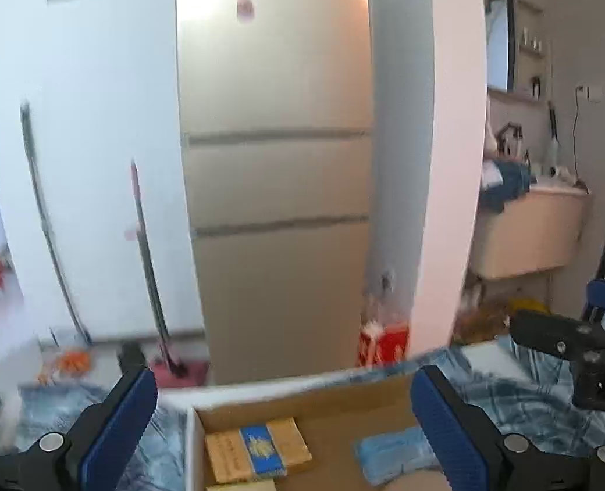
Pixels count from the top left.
i need the depth for the surface at (x=431, y=377)
(Unit: millimeters)
Approximately 93 millimeters
Quick one: depth of the surface at (x=159, y=187) in millimeters?
Approximately 1333 millimeters
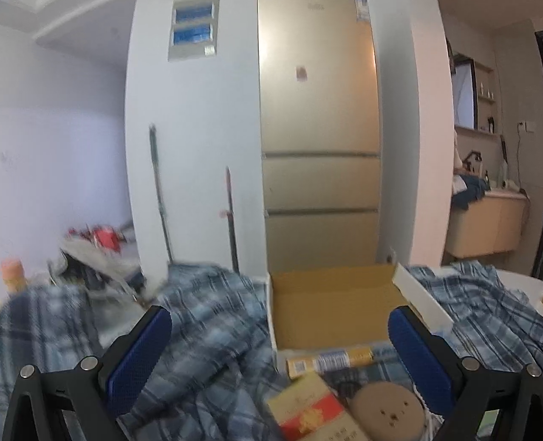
i need the depth for the surface at (x=285, y=289)
(Unit: millimeters)
Approximately 425 millimeters
Quick one: depth of the surface at (x=151, y=94) in millimeters?
Approximately 1419 millimeters
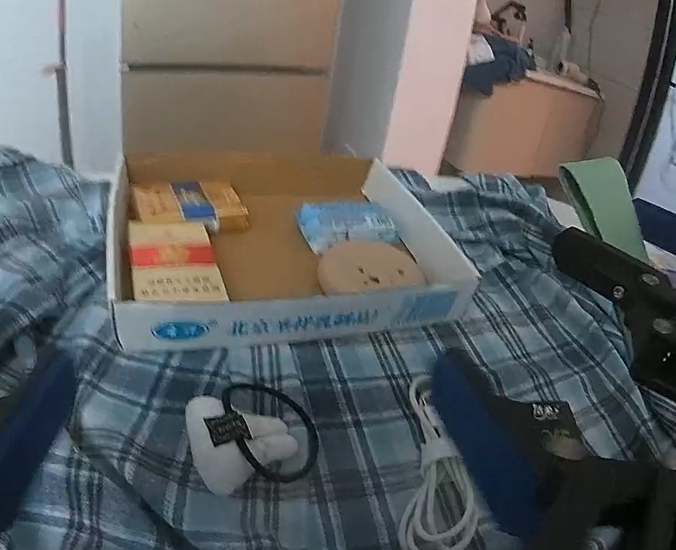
i need the depth for the surface at (x=52, y=112)
(Unit: millimeters)
Approximately 1226 millimeters
Quick one: depth of the surface at (x=381, y=316) in millimeters?
Approximately 283 millimeters
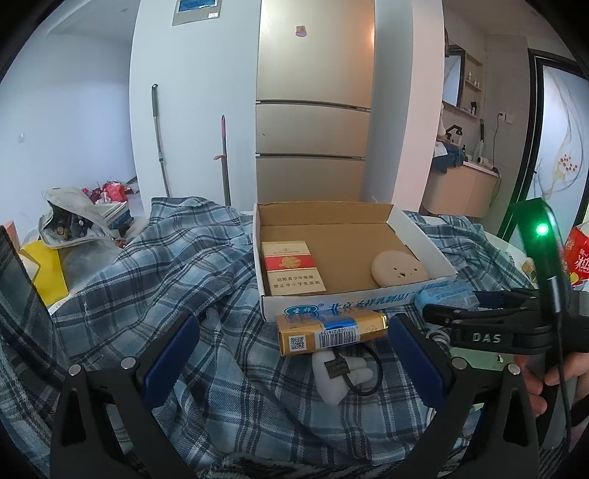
i need the depth for the surface at (x=381, y=200)
(Unit: millimeters)
Approximately 1339 millimeters
Quick one: depth of the surface at (x=312, y=325) in millimeters?
Approximately 159 millimeters
